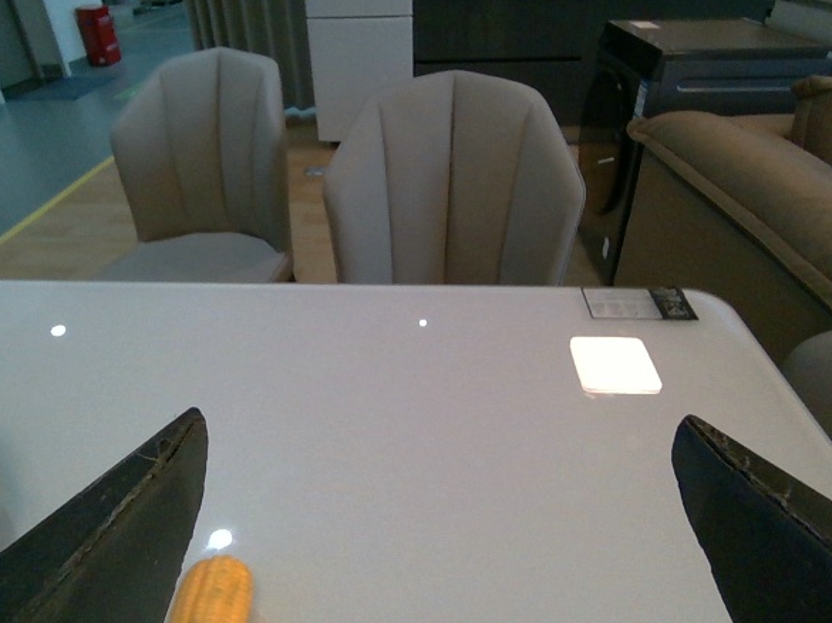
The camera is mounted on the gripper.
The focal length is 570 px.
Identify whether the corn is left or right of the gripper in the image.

Left.

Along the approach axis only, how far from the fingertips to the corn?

14.3 cm.

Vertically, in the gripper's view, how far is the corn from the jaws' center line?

Down: 28.6 cm.

